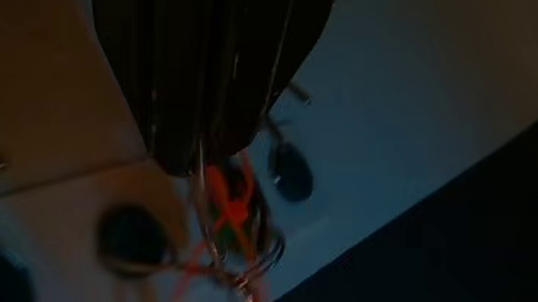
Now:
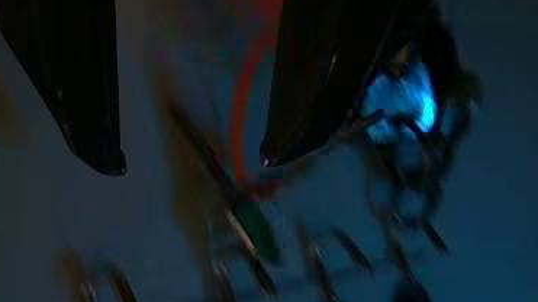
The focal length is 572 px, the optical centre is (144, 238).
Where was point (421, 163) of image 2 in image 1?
hidden
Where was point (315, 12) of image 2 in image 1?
on the gripper
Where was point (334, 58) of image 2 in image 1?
on the gripper
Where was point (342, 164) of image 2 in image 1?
hidden
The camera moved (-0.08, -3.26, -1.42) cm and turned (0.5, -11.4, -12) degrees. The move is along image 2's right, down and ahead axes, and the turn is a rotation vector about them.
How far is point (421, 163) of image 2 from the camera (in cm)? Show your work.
Match in image 1: hidden, so can't triangulate
Depth by eye ≈ 19.4 cm
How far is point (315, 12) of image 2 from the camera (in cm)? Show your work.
Match in image 1: it moves with the camera, so can't triangulate
Depth by eye ≈ 8.0 cm
